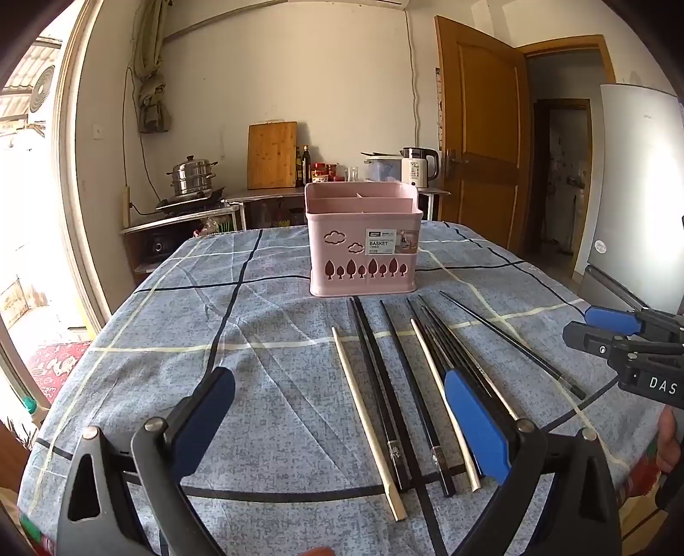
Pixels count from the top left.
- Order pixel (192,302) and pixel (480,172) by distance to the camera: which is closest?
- Pixel (192,302)
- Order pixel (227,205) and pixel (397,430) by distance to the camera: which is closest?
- Pixel (397,430)
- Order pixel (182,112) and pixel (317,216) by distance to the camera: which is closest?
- Pixel (317,216)
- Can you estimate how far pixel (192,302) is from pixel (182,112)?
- 1.69 meters
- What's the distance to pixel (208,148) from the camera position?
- 1.36 meters
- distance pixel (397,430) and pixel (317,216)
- 0.24 meters
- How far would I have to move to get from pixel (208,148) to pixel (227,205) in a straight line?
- 0.63 meters
